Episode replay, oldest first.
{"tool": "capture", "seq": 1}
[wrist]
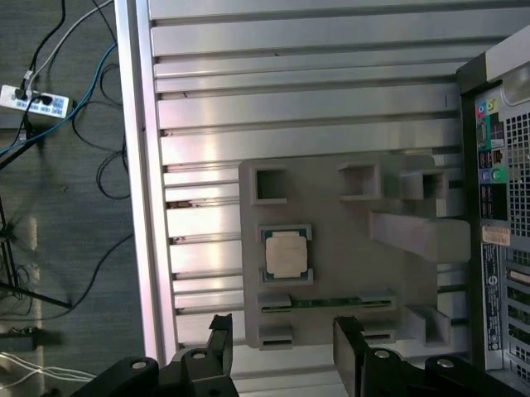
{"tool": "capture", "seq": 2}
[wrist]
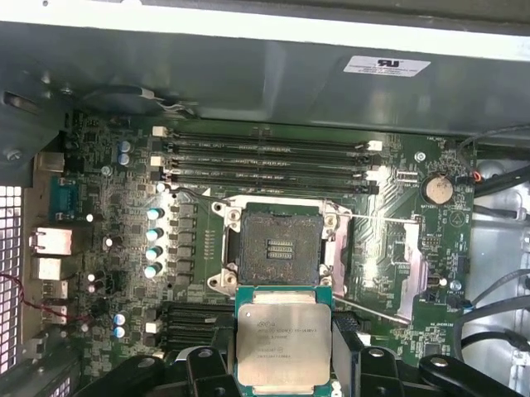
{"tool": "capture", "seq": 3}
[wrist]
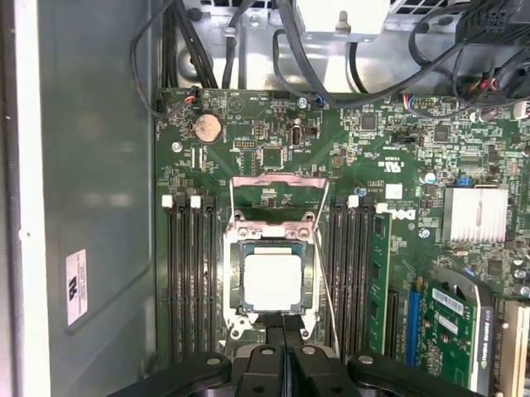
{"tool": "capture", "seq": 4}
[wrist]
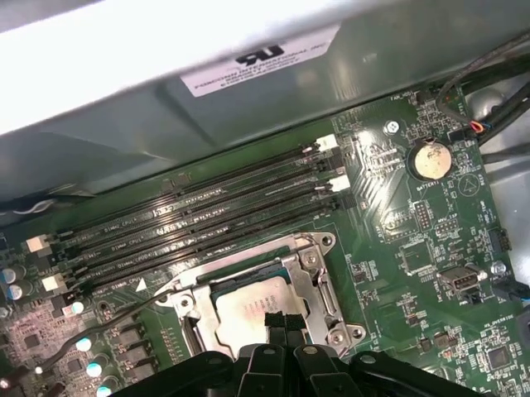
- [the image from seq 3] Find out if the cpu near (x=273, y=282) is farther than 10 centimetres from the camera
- yes
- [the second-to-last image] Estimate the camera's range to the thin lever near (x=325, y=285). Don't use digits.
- twenty-six centimetres
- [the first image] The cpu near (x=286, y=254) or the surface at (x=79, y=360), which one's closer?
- the cpu near (x=286, y=254)
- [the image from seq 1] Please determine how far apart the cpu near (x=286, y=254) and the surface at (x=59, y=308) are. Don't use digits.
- one hundred nineteen centimetres
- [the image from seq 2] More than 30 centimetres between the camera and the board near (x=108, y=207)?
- no
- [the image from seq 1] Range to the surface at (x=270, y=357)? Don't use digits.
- thirty-seven centimetres
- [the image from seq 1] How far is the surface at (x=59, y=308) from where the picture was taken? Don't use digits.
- one hundred eighteen centimetres
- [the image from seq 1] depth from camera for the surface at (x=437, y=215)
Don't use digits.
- thirty-six centimetres
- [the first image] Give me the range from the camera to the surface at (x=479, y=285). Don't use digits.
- thirty-six centimetres
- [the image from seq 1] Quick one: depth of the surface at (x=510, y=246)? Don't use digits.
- thirty-one centimetres
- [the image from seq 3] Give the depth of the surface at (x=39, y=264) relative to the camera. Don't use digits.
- eleven centimetres
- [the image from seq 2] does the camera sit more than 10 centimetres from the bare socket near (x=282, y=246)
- yes
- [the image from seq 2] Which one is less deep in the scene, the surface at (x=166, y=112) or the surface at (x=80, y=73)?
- the surface at (x=80, y=73)
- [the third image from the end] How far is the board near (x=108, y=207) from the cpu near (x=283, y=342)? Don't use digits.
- seventeen centimetres
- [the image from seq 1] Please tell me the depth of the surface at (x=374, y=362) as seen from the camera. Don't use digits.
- ten centimetres
